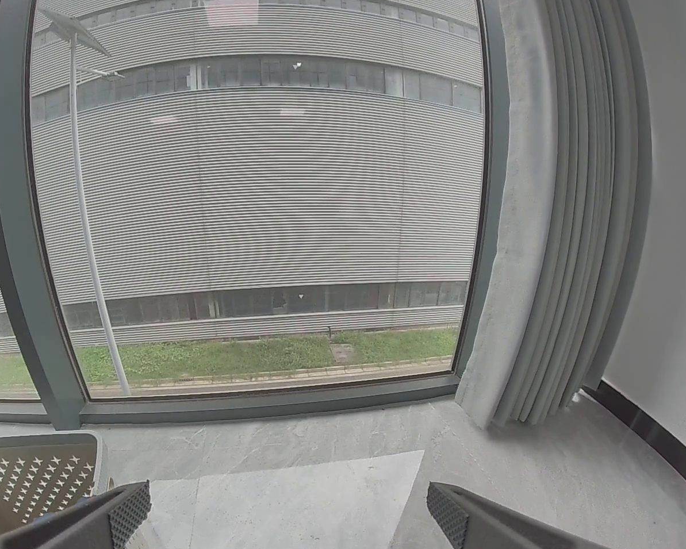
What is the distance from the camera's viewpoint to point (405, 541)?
0.503 metres

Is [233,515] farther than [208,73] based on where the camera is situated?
No

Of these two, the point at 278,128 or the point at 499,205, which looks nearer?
the point at 278,128

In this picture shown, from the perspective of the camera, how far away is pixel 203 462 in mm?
658

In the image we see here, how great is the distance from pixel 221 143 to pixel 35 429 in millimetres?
1160

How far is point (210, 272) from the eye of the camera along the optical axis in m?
0.819

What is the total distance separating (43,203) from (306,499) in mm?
1118

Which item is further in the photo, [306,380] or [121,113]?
[306,380]

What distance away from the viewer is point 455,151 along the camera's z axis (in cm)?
96.5

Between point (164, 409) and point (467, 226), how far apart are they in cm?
119.8

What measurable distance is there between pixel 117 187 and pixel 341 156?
2.093 feet

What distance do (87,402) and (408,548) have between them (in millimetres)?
1111

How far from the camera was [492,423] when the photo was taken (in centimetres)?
91.6

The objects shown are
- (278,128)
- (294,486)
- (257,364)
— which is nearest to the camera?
(294,486)

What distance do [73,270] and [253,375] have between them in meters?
0.678

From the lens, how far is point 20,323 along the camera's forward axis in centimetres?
51.4

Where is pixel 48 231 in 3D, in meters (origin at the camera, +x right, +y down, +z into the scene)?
(-0.849, -0.178, 0.632)

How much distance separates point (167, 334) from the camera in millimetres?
813

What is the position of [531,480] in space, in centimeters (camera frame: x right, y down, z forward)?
(57.4, 54.9, 67.9)

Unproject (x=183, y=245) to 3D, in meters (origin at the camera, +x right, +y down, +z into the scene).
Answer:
(-0.444, -0.095, 0.777)

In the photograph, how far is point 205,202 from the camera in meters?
0.773

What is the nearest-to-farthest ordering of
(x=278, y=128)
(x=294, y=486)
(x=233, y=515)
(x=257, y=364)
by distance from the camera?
(x=233, y=515) → (x=294, y=486) → (x=278, y=128) → (x=257, y=364)

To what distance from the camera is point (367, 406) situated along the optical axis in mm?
988
